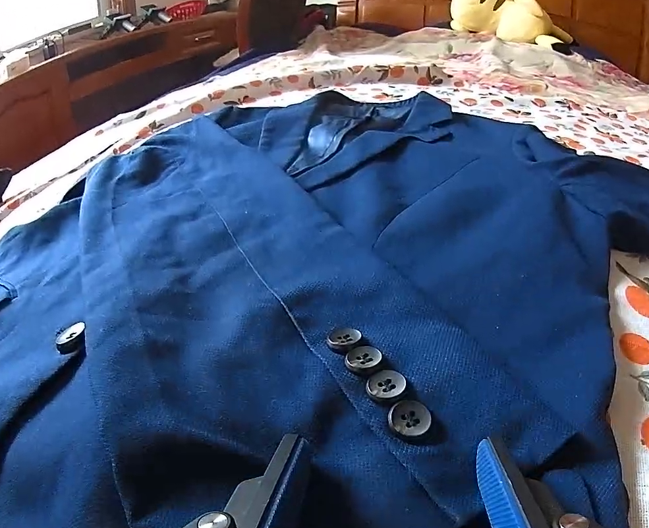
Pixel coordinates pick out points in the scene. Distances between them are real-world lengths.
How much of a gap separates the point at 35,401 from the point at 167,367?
0.251 ft

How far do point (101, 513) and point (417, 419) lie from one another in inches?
4.13

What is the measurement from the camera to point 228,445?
115 mm

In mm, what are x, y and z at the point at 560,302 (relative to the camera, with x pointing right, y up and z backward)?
(93, -13, -149)

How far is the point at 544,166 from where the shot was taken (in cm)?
24.0

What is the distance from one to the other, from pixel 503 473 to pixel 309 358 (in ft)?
0.260

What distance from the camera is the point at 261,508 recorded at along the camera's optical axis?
0.075m

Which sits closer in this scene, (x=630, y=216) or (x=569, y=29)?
(x=630, y=216)

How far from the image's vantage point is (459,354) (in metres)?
0.133

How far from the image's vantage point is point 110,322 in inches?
6.47

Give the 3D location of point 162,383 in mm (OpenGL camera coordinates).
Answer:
(-57, -38, -135)

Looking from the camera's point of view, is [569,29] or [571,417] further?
[569,29]

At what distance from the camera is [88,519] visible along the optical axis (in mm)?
100

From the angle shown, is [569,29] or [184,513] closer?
[184,513]

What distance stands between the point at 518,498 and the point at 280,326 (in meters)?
0.107

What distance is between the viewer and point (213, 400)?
13.0 cm

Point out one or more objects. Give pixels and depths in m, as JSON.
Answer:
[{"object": "yellow plush toy", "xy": [502, 12], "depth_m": 1.207}, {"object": "blue jacket", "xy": [186, 263], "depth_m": 0.203}]

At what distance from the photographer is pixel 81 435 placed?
0.417 feet
